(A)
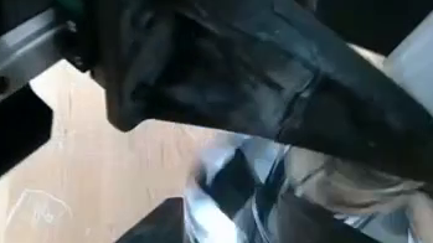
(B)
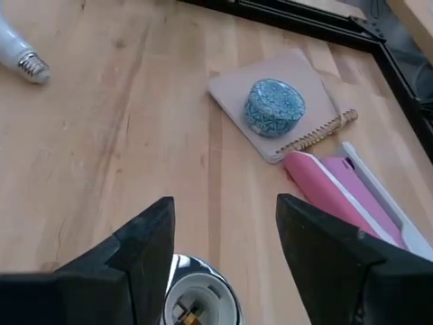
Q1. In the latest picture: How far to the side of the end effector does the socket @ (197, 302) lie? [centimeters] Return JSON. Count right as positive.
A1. {"right_cm": -1.1}

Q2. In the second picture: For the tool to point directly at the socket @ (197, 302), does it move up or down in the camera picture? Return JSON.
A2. {"value": "down"}

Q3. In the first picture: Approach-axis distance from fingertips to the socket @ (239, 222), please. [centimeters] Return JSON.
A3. {"value_cm": 6.8}

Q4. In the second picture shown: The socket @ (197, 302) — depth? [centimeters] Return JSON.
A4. {"value_cm": 21.8}

